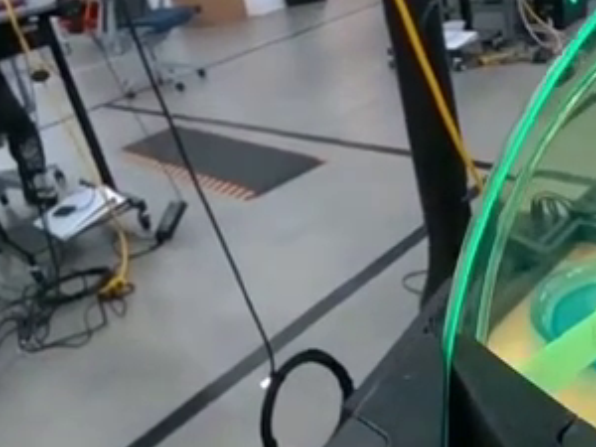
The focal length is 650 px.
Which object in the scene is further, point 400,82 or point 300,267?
point 300,267

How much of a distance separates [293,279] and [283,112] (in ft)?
6.803

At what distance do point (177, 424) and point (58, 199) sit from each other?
1.611 metres

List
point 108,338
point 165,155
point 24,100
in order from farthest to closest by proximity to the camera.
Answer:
point 165,155 → point 24,100 → point 108,338

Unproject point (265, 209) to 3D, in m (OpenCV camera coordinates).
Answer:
(-0.139, -0.060, 2.968)

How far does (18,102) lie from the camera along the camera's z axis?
9.056 feet

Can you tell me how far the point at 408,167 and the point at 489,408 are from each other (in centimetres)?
303.4

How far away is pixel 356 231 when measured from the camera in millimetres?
2602

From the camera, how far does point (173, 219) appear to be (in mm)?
2973

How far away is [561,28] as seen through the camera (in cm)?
466.5

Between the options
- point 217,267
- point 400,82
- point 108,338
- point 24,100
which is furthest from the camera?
point 24,100

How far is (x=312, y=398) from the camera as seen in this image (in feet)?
5.554

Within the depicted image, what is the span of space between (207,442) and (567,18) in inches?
168.01

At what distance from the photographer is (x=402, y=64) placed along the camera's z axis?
159.1 centimetres

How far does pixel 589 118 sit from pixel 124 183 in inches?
143.69

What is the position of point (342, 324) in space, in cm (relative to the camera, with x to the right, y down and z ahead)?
(14.7, 32.6, 205.8)

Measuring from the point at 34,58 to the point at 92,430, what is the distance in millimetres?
1682

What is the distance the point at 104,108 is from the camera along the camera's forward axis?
5156mm

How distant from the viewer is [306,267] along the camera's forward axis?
244.4 centimetres

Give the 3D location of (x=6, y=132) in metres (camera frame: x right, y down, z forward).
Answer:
(-1.164, -0.365, 2.776)

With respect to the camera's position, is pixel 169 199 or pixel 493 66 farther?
pixel 493 66

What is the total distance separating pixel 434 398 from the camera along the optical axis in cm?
7.8

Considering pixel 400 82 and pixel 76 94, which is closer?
pixel 400 82
